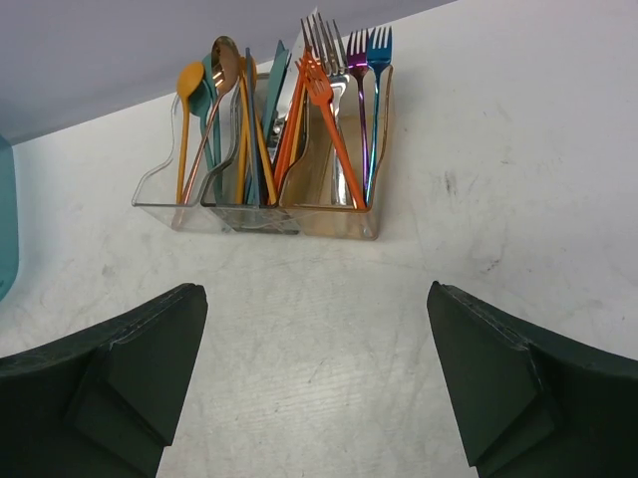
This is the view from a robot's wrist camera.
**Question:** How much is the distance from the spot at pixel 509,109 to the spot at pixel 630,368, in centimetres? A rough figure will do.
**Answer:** About 38 cm.

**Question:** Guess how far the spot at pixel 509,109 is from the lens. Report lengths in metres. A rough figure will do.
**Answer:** About 0.39 m.

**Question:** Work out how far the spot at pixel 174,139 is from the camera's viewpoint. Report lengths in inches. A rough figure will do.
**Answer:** About 19 in.

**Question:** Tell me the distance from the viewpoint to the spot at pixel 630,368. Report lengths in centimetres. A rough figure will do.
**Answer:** About 7 cm.

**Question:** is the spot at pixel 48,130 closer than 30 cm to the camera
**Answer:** No.

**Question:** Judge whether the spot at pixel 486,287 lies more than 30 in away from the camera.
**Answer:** No.

